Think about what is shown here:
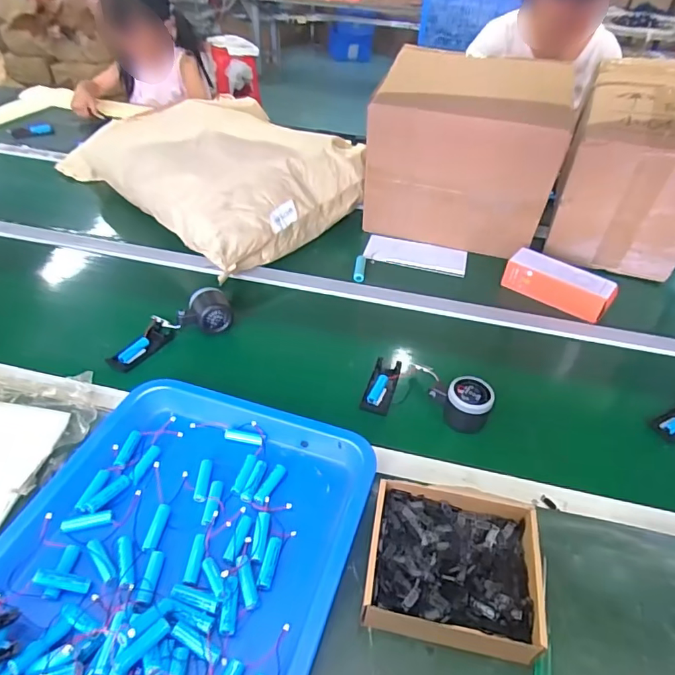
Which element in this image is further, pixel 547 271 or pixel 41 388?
pixel 547 271

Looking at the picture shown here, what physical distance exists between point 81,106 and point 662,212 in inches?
55.20

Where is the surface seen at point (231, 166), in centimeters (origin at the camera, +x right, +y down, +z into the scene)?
(-19.0, -30.5, 87.0)

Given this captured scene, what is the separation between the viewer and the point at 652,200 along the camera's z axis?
0.84m

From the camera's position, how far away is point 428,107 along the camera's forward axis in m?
0.87

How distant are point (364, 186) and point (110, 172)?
1.701 ft

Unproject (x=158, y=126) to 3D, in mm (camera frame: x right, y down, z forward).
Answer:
(-347, -410, 945)

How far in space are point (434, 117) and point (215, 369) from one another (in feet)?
1.87

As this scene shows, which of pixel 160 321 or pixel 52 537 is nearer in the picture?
pixel 52 537

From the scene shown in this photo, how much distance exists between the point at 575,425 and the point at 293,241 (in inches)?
29.09

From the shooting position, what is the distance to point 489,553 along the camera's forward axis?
50.3 cm

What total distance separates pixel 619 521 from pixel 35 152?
139.8cm

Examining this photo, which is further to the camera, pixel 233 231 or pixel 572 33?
pixel 572 33

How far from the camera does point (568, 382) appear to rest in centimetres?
108.3

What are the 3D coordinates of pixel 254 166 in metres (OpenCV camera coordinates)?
(-0.149, -0.308, 0.878)

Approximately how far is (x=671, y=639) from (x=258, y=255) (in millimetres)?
757

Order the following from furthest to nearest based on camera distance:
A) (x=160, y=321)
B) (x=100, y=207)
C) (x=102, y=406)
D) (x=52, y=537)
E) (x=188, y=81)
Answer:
(x=188, y=81)
(x=100, y=207)
(x=160, y=321)
(x=102, y=406)
(x=52, y=537)

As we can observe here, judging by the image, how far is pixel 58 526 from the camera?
1.680 feet

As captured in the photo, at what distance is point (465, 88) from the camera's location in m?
0.88

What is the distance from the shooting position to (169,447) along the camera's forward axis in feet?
1.94

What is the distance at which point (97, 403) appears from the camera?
2.079 feet

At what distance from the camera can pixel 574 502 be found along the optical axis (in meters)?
0.58

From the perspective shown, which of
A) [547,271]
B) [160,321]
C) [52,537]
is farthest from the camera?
[547,271]
